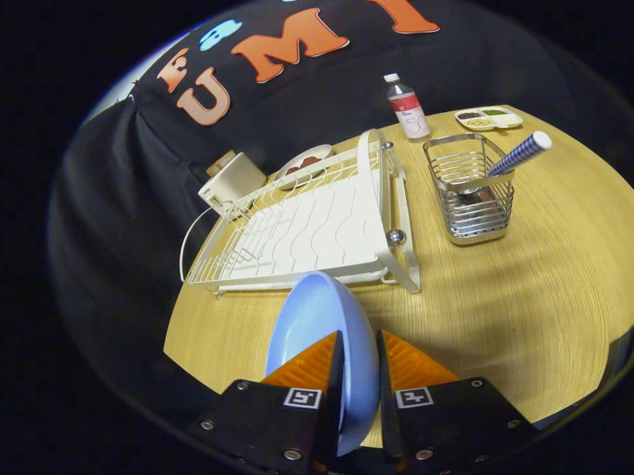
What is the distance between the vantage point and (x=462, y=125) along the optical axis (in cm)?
33.8

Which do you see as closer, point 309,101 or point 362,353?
point 362,353

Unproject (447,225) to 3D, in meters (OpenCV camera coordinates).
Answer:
(0.132, -0.015, 0.193)

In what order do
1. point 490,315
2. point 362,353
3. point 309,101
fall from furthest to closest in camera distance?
point 309,101 → point 490,315 → point 362,353

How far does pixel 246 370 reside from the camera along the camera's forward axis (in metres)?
0.253

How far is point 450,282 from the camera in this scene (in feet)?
0.597

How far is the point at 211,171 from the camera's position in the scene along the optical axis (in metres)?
0.564

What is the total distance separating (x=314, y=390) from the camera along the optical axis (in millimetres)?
66

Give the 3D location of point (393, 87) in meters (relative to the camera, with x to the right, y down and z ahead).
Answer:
(0.123, -0.334, 0.297)

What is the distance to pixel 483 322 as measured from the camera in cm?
13.6

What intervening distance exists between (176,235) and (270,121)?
2.334ft

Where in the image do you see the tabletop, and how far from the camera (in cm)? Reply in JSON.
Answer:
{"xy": [524, 284], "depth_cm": 12.7}

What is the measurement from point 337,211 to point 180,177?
0.925 metres

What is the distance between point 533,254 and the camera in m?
0.134

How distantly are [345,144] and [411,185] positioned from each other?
37.0cm

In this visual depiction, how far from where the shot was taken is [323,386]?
0.074m

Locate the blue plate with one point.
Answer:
(319, 330)

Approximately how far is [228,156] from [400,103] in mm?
513

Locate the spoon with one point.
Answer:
(514, 157)

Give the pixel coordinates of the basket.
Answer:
(475,197)

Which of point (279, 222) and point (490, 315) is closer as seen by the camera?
point (490, 315)
